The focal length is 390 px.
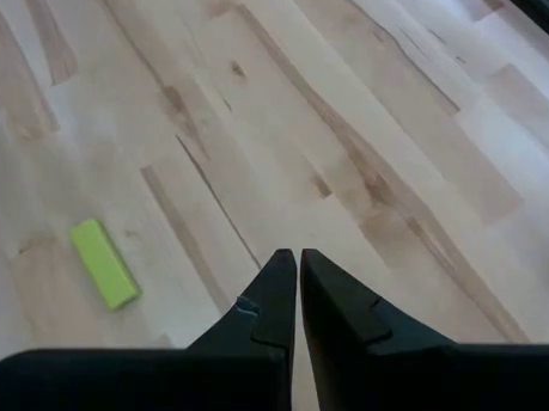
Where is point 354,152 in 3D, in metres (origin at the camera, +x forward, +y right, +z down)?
(0.348, 0.071, -0.047)

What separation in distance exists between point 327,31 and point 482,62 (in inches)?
6.01

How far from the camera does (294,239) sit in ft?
1.06

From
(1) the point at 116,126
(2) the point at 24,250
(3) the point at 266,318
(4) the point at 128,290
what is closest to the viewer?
(3) the point at 266,318

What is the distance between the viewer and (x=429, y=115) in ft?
1.17

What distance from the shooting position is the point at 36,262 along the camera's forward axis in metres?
0.32

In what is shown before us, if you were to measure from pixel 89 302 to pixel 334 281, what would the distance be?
11.20 inches

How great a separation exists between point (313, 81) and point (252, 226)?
153mm

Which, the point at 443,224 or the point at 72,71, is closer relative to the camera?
the point at 443,224

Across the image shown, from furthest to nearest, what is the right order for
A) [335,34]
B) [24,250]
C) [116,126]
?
1. [335,34]
2. [116,126]
3. [24,250]

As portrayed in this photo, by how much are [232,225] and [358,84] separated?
0.18 meters

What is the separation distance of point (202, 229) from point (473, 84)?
0.28 meters

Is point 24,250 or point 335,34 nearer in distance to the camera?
point 24,250

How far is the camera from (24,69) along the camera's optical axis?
1.255ft

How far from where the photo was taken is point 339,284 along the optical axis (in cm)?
8.3

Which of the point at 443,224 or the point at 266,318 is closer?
the point at 266,318

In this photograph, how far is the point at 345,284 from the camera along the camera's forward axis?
84 mm

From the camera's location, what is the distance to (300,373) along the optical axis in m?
0.29

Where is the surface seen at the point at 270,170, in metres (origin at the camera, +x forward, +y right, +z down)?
(0.344, -0.003, -0.031)

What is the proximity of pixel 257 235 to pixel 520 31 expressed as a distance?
330 millimetres

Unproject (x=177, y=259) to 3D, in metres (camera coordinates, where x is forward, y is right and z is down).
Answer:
(0.320, -0.080, 0.045)

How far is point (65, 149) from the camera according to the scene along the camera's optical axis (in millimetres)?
353

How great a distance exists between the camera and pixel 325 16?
39.6 centimetres
